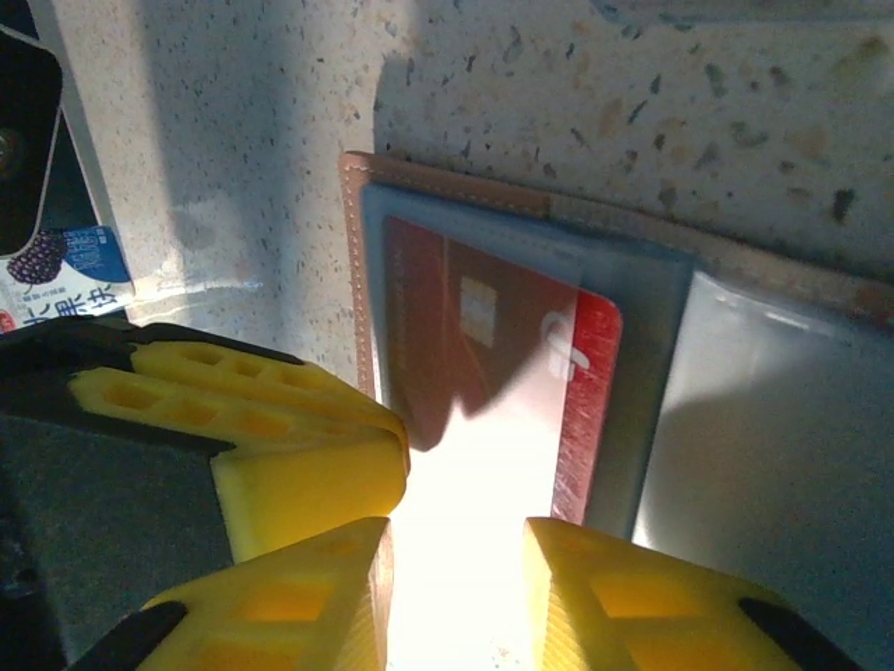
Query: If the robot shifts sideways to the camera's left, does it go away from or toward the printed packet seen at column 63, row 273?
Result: toward
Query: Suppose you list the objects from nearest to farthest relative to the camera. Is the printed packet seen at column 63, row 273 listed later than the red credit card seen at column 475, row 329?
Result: yes
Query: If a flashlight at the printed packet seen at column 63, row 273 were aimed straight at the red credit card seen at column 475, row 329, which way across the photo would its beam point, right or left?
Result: right
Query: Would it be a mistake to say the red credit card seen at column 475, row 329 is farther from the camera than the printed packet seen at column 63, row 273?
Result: yes
